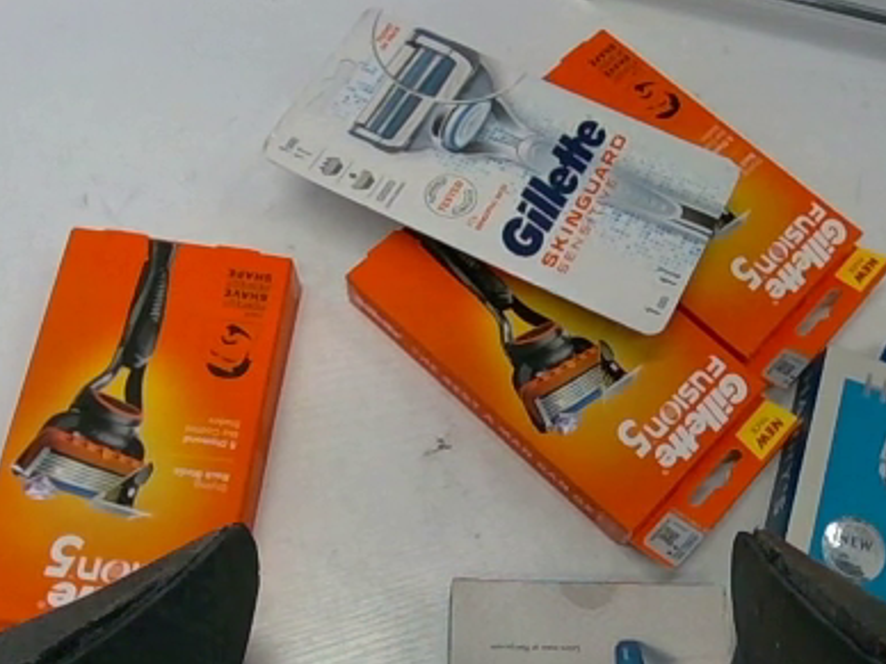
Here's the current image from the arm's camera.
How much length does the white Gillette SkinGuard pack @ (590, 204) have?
About 19.7 centimeters.
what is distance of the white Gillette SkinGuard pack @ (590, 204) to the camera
About 40.6 centimeters.
